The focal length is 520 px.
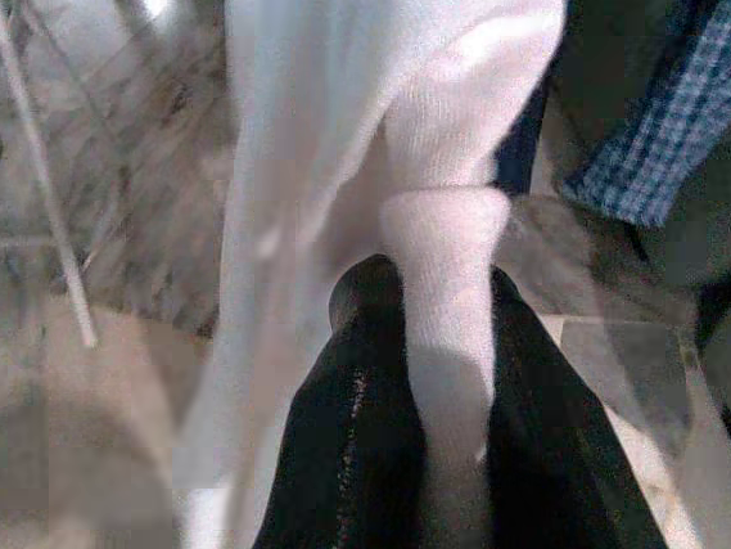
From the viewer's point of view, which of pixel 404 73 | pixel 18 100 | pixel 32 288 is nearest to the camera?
pixel 404 73

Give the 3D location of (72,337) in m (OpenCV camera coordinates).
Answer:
(-0.488, 0.104, 0.884)

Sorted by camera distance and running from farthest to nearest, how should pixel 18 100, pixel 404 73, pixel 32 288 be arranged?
pixel 32 288 > pixel 18 100 > pixel 404 73

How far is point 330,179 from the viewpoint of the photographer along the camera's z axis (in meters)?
0.072

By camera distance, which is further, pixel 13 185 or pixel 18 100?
pixel 13 185

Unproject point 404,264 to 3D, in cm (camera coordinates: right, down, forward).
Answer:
(0.5, -0.1, 6.9)

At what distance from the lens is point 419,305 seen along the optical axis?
6.4 cm

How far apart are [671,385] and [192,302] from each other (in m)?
0.855

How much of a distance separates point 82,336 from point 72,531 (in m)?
0.294

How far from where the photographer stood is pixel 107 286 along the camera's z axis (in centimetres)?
93.4

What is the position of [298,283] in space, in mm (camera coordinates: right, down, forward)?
(-13, 2, 101)

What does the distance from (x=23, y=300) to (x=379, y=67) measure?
1.030m

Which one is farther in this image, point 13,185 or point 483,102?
point 13,185

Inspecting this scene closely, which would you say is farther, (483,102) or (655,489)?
(655,489)

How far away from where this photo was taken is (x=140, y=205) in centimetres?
103.4

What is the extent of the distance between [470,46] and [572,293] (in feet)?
3.302

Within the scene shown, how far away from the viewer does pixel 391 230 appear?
73mm

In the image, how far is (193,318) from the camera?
910 millimetres

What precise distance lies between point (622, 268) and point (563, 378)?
109.7 centimetres

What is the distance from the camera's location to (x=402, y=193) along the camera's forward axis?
73 mm

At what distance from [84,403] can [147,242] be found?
304mm

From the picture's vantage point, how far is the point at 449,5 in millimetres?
65

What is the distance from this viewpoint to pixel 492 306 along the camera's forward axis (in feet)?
0.213
